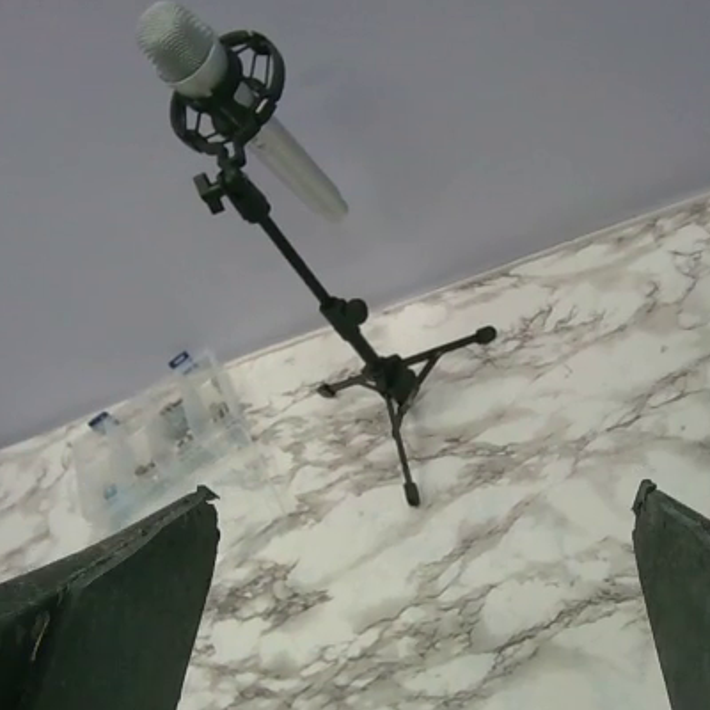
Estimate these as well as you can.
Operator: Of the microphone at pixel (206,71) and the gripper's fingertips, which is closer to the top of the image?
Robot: The microphone at pixel (206,71) is closer to the top edge than the gripper's fingertips.
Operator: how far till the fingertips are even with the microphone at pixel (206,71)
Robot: Roughly 40 centimeters.
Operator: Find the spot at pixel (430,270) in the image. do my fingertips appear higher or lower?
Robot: The fingertips are lower in the image.
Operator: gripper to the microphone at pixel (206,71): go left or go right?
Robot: Left, judging by the image.
